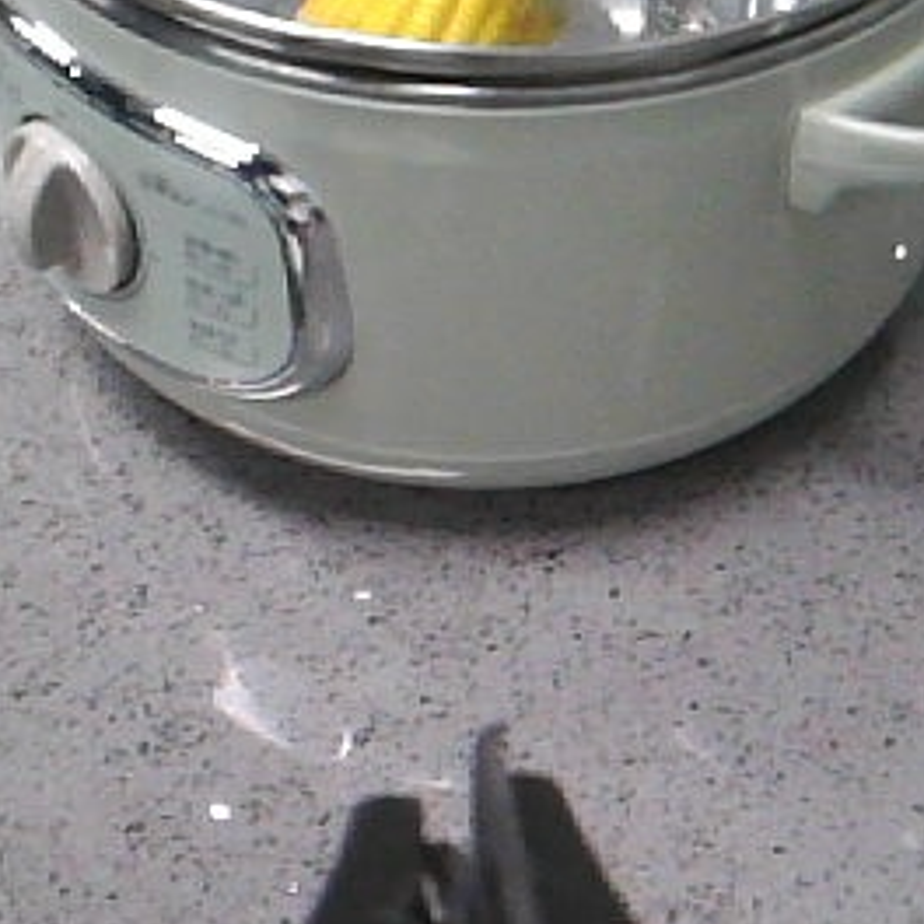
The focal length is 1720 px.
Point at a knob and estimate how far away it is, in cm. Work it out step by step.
Location: (64, 211)
Edge pixels: (5, 156), (131, 282)
Apparent size = √((131 - 5)² + (282 - 156)²) = 178 px
True size ≈ 3.9 cm
Distance = focal length × true size / apparent size = 1720 × 3.9 / 178 = 37.7 cm
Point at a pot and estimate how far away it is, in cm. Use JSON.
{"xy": [561, 260], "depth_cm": 34.1}
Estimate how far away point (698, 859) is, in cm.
36.4
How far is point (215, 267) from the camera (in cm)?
34.8
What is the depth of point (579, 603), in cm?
40.4
